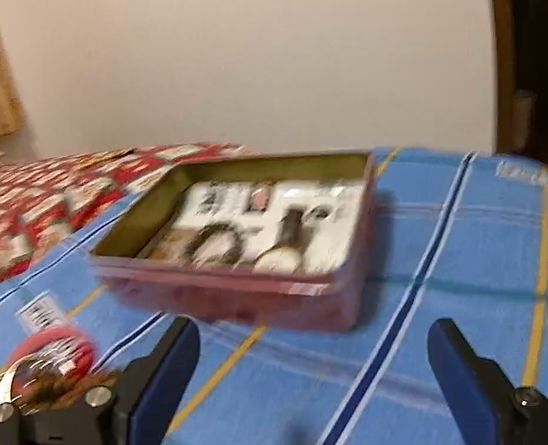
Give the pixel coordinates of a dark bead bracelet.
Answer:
(211, 242)

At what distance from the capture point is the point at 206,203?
358 mm

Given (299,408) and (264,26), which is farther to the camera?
(264,26)

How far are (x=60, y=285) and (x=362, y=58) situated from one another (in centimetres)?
120.1

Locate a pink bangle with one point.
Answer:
(54, 345)

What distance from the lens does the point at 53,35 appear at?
1821 mm

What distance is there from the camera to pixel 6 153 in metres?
1.808

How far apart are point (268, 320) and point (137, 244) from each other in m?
0.160

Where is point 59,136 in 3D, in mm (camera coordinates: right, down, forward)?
(-1471, -579, 2111)

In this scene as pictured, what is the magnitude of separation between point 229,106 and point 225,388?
4.925 feet

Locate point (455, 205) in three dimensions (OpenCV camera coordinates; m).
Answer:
(0.143, -0.014, 0.262)

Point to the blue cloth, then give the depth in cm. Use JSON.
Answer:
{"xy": [400, 406], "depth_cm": 14.7}

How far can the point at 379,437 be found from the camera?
0.137 m

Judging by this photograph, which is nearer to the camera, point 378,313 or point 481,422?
point 481,422

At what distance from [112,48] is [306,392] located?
2023 millimetres

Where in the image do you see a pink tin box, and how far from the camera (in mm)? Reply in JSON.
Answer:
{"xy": [238, 283], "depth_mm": 200}

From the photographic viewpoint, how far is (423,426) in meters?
0.135

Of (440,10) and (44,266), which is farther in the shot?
(440,10)

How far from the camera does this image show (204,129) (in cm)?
168.5

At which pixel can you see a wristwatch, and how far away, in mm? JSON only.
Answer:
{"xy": [285, 247], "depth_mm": 262}

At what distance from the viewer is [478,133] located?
1.117 meters

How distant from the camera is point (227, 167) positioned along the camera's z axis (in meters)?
0.345
